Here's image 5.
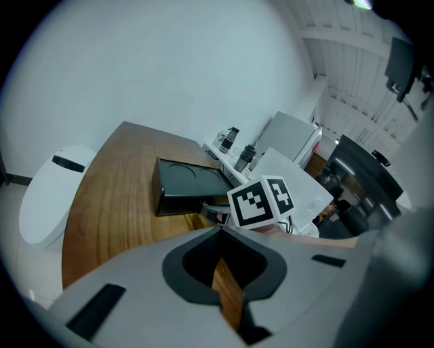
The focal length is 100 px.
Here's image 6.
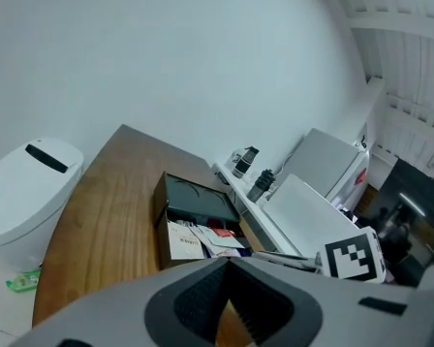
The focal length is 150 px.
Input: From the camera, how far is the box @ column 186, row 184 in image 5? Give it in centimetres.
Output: About 25.1 centimeters.
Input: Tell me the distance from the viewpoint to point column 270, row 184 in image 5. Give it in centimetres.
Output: About 13.5 centimeters.
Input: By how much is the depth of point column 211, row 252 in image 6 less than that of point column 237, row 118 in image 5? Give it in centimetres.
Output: 61.6 centimeters.
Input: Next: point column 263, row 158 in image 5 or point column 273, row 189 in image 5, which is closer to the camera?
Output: Point column 273, row 189 in image 5.
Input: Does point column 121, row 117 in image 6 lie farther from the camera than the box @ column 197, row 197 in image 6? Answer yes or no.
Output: Yes.
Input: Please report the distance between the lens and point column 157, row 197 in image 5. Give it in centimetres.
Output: About 20.1 centimeters.
